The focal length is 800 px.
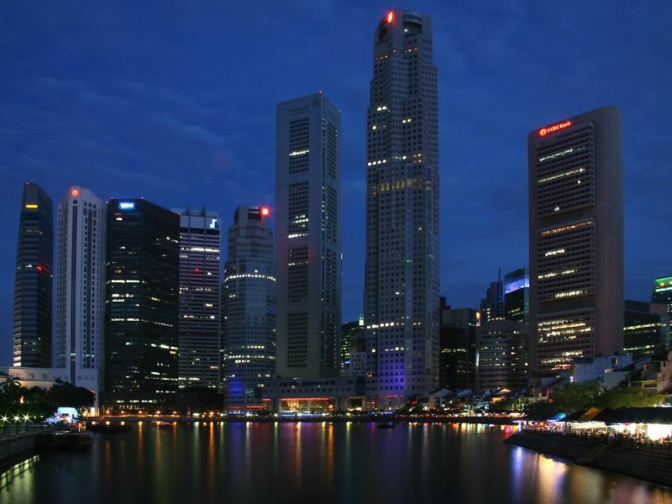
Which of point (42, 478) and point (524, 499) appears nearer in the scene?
point (524, 499)

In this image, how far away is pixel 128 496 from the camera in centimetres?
6712

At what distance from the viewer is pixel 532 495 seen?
64.9 metres

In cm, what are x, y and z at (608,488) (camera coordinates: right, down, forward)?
(2269, 1969, 6669)

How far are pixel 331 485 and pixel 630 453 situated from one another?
29.0 meters

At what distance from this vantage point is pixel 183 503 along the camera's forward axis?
206 feet

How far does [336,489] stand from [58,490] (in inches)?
966

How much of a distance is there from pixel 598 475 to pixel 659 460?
739cm

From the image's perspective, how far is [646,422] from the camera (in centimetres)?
7850

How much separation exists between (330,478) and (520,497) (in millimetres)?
20964

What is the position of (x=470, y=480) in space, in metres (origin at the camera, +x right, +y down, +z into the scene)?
(12.81, 21.72, 76.12)

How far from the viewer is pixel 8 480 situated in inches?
3056

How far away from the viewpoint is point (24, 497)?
65.8 meters

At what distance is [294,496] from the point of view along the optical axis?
6619 centimetres

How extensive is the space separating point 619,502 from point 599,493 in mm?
4688

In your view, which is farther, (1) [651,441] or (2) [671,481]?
(1) [651,441]

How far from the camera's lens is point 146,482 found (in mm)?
76375

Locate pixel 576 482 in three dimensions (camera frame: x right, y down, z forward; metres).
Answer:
(21.33, 20.45, 71.06)

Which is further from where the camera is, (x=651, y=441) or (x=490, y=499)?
(x=651, y=441)

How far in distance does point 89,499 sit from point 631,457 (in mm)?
49097

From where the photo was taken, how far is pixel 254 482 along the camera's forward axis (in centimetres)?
7638
